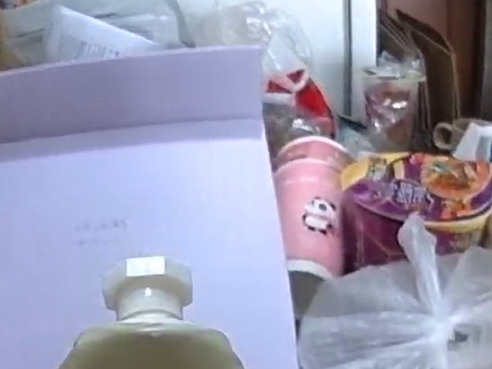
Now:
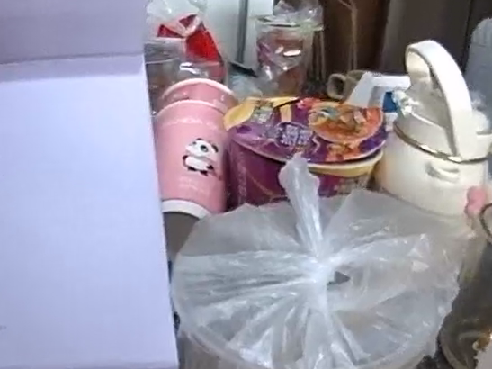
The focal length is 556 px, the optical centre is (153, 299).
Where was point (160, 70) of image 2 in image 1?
[274, 128]
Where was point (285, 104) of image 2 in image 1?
[398, 161]
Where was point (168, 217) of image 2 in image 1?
[293, 277]
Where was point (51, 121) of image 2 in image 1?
[177, 186]
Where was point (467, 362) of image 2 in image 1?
out of view
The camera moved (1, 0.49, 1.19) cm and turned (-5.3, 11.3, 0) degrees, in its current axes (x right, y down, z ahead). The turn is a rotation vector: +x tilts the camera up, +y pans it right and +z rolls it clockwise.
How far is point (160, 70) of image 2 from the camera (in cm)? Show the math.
In image 1: (274, 128)
Lens distortion: too large to triangulate
Depth ≈ 56.4 cm
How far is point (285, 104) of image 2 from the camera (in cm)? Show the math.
In image 1: (398, 161)
Lens distortion: too large to triangulate
Depth ≈ 45.5 cm
